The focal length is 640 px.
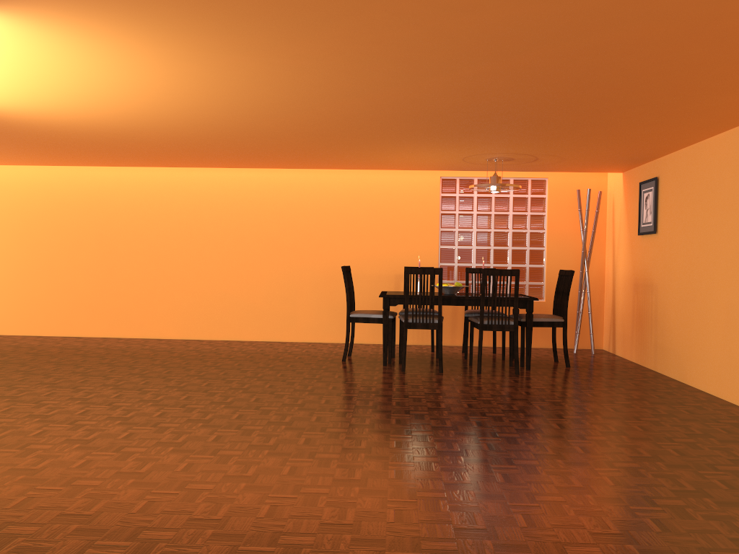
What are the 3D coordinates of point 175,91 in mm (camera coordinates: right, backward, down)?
(-1026, -3376, -980)

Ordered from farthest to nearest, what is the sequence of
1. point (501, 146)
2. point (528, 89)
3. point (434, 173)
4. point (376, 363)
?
1. point (434, 173)
2. point (376, 363)
3. point (501, 146)
4. point (528, 89)

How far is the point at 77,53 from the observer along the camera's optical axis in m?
2.77

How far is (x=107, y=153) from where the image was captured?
5.41 meters

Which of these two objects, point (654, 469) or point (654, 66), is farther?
point (654, 66)

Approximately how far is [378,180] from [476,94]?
10.5ft

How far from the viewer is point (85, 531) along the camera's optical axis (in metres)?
1.93

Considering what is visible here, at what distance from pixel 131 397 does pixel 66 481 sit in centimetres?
147

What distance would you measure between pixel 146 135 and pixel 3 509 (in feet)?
10.2

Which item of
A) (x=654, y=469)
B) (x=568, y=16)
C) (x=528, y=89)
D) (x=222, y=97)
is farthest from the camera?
(x=222, y=97)

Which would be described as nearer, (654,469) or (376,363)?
(654,469)

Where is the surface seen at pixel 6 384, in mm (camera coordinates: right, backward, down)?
(-2351, -4141, 693)

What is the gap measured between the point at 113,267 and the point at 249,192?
1.62 m

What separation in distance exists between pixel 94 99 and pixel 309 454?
2.33 metres

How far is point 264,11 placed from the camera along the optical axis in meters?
2.28

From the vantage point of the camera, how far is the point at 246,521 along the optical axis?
6.66 feet

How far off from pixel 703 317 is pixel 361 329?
3.22 meters

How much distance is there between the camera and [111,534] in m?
1.91

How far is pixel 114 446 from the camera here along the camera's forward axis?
2817 millimetres

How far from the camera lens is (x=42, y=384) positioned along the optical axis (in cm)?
414

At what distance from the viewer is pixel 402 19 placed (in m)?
2.32

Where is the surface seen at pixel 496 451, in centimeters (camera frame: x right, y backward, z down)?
(57, -285, 78)

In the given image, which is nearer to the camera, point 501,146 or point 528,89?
point 528,89
